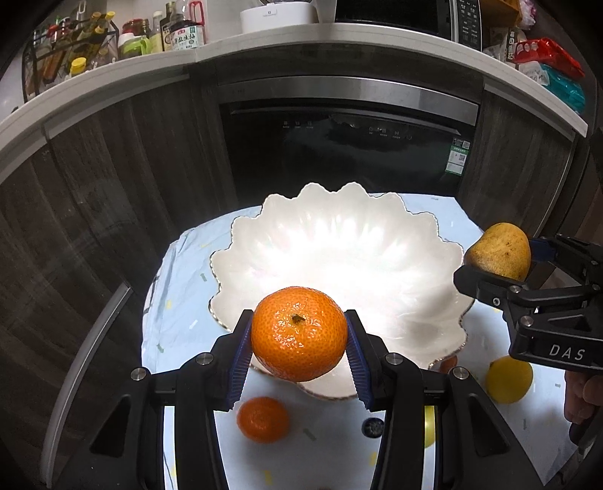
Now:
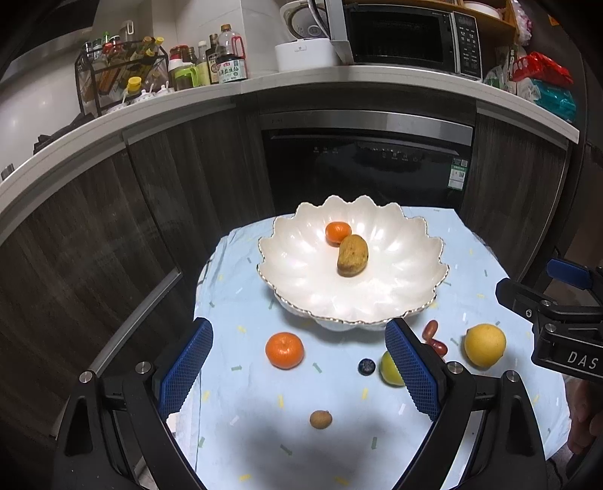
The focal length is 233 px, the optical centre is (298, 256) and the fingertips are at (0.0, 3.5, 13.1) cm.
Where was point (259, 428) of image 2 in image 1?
out of view
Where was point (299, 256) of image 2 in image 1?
[269, 269]
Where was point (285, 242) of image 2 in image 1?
[250, 252]
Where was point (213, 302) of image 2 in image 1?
[161, 344]
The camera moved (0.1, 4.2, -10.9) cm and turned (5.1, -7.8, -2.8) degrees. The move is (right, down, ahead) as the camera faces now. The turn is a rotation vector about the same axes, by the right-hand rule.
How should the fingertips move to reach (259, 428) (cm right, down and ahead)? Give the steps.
Match in image 1: out of view, so can't triangulate
Estimated depth: about 20.3 cm
Right of the camera: about -4.3 cm
Down from the camera: about 19.0 cm
Offset = (right, down, depth) - fingertips = (-4.3, 19.0, 20.3) - (0.0, 3.5, 13.1) = (-4.3, 15.5, 7.2) cm
Between the fingers? no
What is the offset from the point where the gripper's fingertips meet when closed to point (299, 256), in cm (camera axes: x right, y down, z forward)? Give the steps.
Match in image 1: (269, 269)
Lens distortion: small
Corrected for the turn = (269, 269) rotated by (-5.1, 7.8, 2.8) degrees = (300, 289)
Shift in y = 289 - 256 = 33 px
Pixels from centre = 289 - 256 = 33 px
Depth = (focal length * move down - pixels from centre * move ahead) / shift = (233 * 4.2 - 33 * (-10.9)) / 33 = (978.6 - (-359.7)) / 33 = 1338.3 / 33 = 40.6 cm
Right of the camera = (x - centre x) * depth / focal length = (299 - 298) * 40.6 / 233 = 0.2 cm
Down from the camera = (y - centre y) * depth / focal length = (256 - 256) * 40.6 / 233 = 0.0 cm
Offset = (right, down, depth) - fingertips = (0.2, 0.0, 40.6) - (0.0, 3.5, 13.1) = (0.2, -3.5, 27.5) cm
Between the fingers? no
